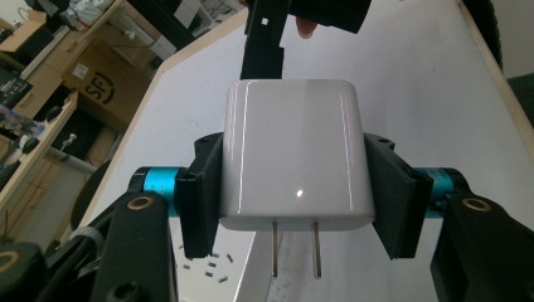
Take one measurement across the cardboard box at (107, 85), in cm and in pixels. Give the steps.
Physical span ≈ 55.5 cm
Endpoints: (85, 111), (128, 62)
Span in pixels = √((128 - 85)² + (111 - 62)²) = 65 px
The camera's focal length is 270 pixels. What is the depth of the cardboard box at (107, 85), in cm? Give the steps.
Distance from the camera = focal length × physical span / span in pixels = 270 × 55.5 / 65 = 230.5 cm
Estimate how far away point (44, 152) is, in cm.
117.9
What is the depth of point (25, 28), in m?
2.068
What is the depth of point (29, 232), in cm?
145.4
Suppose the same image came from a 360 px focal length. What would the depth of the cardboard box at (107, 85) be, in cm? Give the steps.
Distance from the camera = focal length × physical span / span in pixels = 360 × 55.5 / 65 = 307.4 cm
